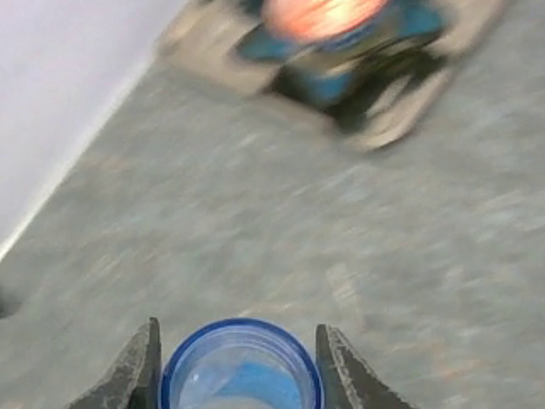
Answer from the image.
further back: the spot at pixel <146, 172> or the spot at pixel <449, 104>:
the spot at pixel <146, 172>
closest between the spot at pixel <384, 5> and the spot at pixel <63, 7>:
the spot at pixel <384, 5>
the spot at pixel <51, 314> depth value:
65.3 cm
